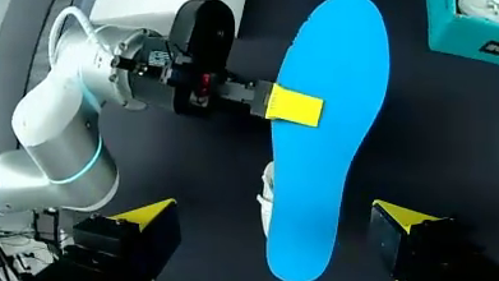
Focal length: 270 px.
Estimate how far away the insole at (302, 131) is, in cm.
21.5
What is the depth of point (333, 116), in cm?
20.4
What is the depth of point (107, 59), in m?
0.23
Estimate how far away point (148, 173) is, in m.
0.58
